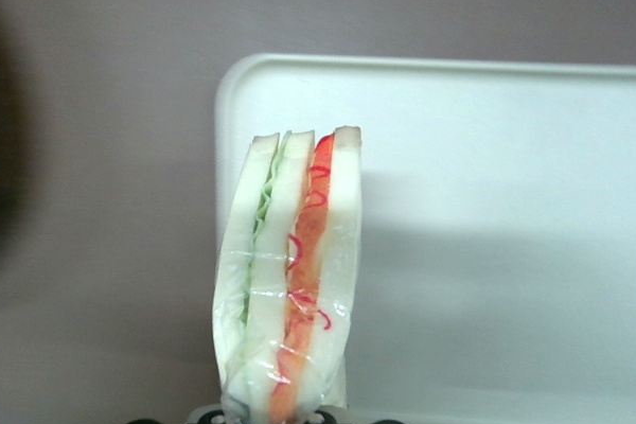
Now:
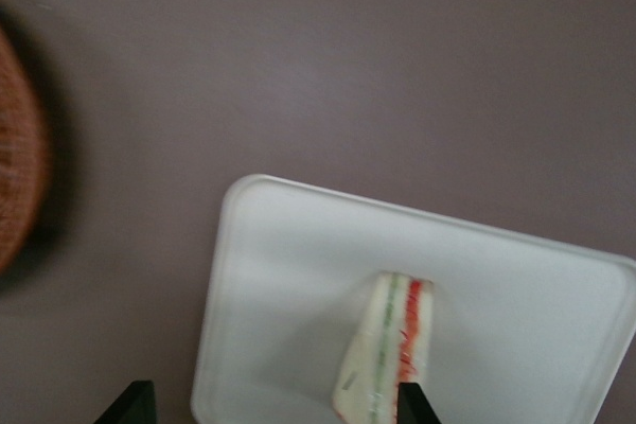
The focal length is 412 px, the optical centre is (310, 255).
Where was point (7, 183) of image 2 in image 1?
out of view
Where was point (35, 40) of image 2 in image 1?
out of view
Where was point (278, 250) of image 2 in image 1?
hidden
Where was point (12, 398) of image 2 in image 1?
[6, 410]
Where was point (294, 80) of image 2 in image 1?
out of view
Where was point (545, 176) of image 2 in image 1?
out of view
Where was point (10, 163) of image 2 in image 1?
out of view
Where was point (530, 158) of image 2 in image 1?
out of view
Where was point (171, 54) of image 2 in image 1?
out of view
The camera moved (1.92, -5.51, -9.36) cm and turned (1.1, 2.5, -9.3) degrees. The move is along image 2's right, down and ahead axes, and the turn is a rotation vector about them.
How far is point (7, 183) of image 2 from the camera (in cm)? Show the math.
Same point in image 1: out of view, so can't triangulate
Depth by eye ≈ 36.7 cm
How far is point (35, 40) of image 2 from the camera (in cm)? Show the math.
Same point in image 1: out of view, so can't triangulate
Depth by eye ≈ 34.8 cm
